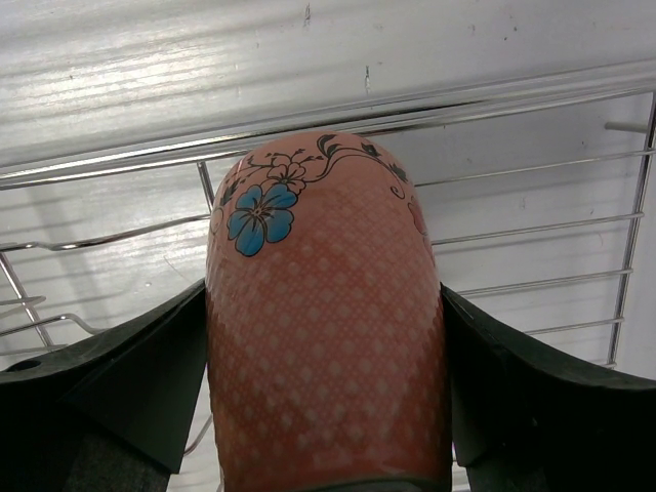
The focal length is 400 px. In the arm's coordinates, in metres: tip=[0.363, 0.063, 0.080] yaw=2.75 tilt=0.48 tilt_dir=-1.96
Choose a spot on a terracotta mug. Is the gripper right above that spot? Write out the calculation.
Terracotta mug: at (329, 384)
Spot straight below the gripper: (321, 293)
Error right in the image ≈ 0.005 m
Error up in the image ≈ 0.015 m (measured parallel to the ground, though from here the point appears below the landing spot)
Image right, in the arm's axes = (cos(yaw), sin(yaw)) = (cos(2.75), sin(2.75)) = (-0.924, 0.382)
Image up, in the arm's axes = (-sin(yaw), cos(yaw)) = (-0.382, -0.924)
Move = error right × image right + error up × image up = 0.005 × (-0.924, 0.382) + 0.015 × (-0.382, -0.924) = (-0.010, -0.012) m
Target = tip + move = (0.363, 0.063) + (-0.010, -0.012) = (0.353, 0.051) m
Length of the move = √((-0.010)² + (-0.012)²) = 0.016 m
Lined up (within 0.02 m)? 0.016 < 0.02, so yes
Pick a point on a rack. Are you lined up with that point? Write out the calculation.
Rack: at (436, 108)
Spot straight below the gripper: (321, 293)
Error right in the image ≈ 0.052 m
Error up in the image ≈ 0.060 m
Image right, in the arm's axes = (cos(yaw), sin(yaw)) = (cos(2.75), sin(2.75)) = (-0.924, 0.382)
Image up, in the arm's axes = (-sin(yaw), cos(yaw)) = (-0.382, -0.924)
Move = error right × image right + error up × image up = 0.052 × (-0.924, 0.382) + 0.060 × (-0.382, -0.924) = (-0.071, -0.036) m
Target = tip + move = (0.363, 0.063) + (-0.071, -0.036) = (0.292, 0.027) m
Length of the move = √((-0.071)² + (-0.036)²) = 0.080 m
Lined up (within 0.02 m)? 0.080 ≥ 0.02, so no
